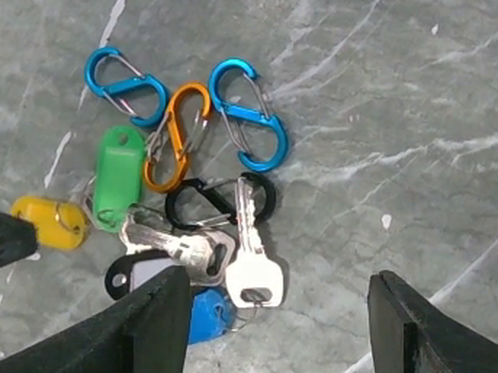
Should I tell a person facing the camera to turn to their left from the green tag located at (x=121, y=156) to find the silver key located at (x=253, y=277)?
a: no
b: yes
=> b
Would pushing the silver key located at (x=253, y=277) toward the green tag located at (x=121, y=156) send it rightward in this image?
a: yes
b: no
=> b
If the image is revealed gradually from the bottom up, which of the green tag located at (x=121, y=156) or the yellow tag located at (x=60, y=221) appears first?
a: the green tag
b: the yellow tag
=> b
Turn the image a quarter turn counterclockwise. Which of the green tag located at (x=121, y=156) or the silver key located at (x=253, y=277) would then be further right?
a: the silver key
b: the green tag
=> a
